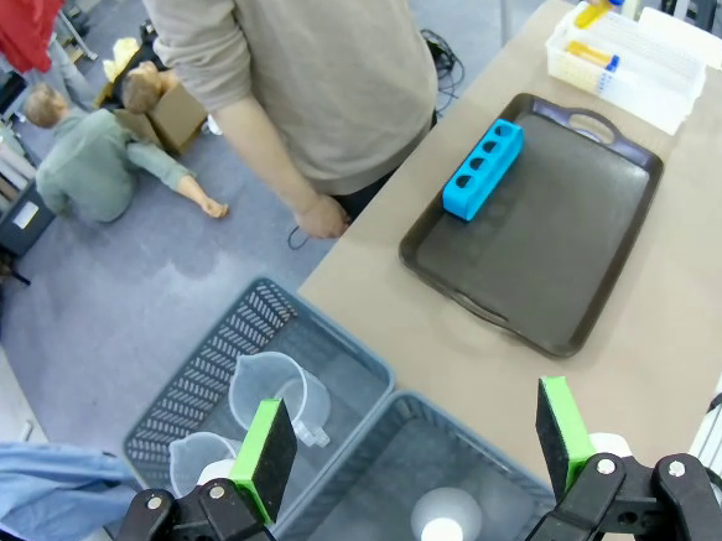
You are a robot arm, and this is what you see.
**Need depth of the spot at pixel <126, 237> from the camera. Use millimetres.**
2062 millimetres

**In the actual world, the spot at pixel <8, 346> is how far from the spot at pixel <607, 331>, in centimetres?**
275.6 centimetres

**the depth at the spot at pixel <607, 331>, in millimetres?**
545 millimetres

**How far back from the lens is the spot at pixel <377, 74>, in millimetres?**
644 millimetres

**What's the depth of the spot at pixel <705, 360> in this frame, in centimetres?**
49.0 centimetres

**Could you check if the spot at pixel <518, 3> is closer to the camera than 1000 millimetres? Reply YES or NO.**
NO

